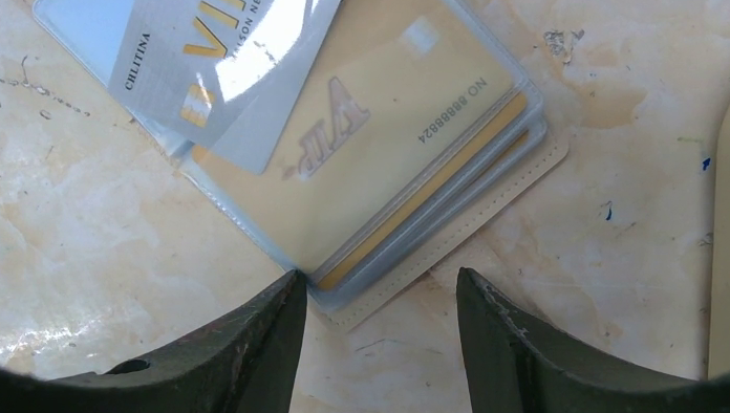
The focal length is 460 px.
Q1. Less than 20 cm from the camera: is that where the surface at (701, 330) is?
1) No
2) Yes
A1. 2)

Q2. Less than 30 cm from the camera: is that where the surface at (185, 186) is?
1) No
2) Yes
A2. 2)

Q3. Less than 3 cm from the camera: is that where the surface at (153, 365) is?
1) No
2) Yes
A3. 1)

Q4. Less than 7.9 cm from the camera: is that where the surface at (421, 52) is?
1) Yes
2) No
A4. 2)

Q5. Less than 33 cm from the camera: is that where the surface at (372, 156) is?
1) Yes
2) No
A5. 1)

